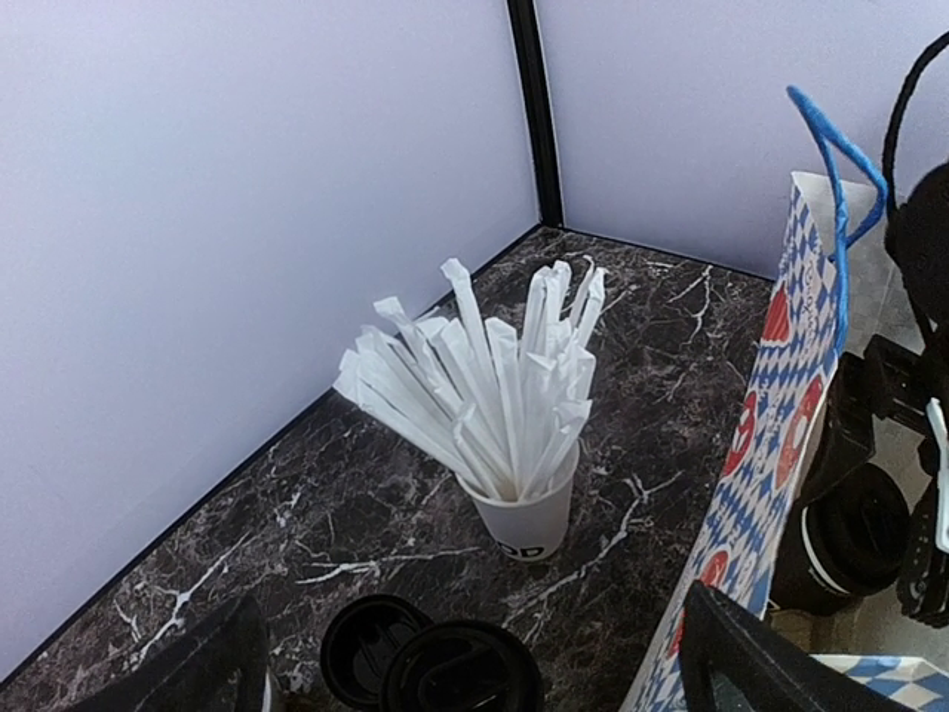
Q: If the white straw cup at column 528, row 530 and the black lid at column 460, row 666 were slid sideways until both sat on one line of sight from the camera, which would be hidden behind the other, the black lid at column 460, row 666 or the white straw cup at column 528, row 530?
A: the white straw cup
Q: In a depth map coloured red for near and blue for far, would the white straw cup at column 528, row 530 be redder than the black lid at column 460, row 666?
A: no
